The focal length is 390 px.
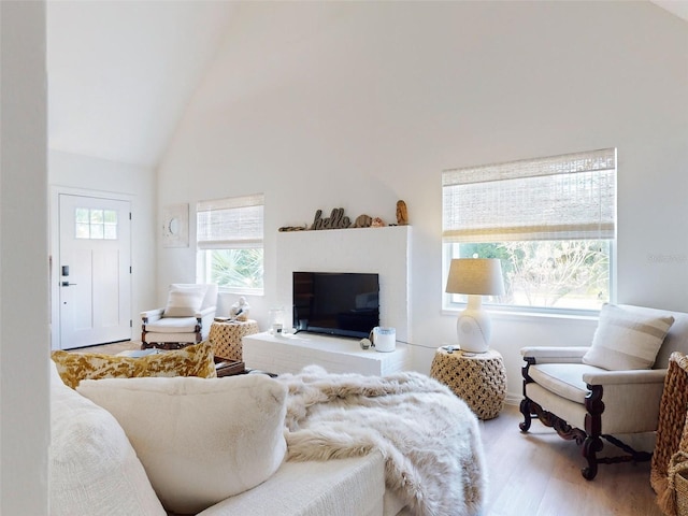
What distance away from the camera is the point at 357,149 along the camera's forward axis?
13.2 ft

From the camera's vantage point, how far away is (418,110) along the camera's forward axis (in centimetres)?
364

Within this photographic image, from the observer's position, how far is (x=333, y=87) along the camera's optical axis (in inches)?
164

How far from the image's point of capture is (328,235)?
13.4 feet

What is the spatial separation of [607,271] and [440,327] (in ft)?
4.50

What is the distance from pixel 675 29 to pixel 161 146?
5788 mm

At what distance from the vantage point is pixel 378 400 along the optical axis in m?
1.68

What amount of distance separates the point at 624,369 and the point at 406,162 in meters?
2.35

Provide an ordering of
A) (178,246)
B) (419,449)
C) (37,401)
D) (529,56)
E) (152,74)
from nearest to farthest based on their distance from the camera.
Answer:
1. (37,401)
2. (419,449)
3. (529,56)
4. (152,74)
5. (178,246)

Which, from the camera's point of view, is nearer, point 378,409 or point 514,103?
point 378,409

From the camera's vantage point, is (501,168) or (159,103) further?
(159,103)

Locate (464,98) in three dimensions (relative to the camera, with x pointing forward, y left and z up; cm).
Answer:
(341, -105, 139)

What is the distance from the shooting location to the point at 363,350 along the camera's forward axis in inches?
138

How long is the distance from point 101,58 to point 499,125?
420 cm

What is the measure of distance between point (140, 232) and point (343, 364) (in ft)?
13.2

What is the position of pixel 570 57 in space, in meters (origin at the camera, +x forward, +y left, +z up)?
(2.96, -1.71, 1.51)

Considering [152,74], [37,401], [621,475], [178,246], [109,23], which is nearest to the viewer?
[37,401]

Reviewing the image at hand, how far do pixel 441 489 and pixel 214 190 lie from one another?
15.7 ft

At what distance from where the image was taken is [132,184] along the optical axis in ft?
18.7

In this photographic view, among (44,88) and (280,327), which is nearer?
(44,88)

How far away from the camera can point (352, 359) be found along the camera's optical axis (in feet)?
11.1

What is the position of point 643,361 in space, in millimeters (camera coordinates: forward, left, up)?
(2258, -1722, -597)

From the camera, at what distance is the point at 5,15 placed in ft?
1.04
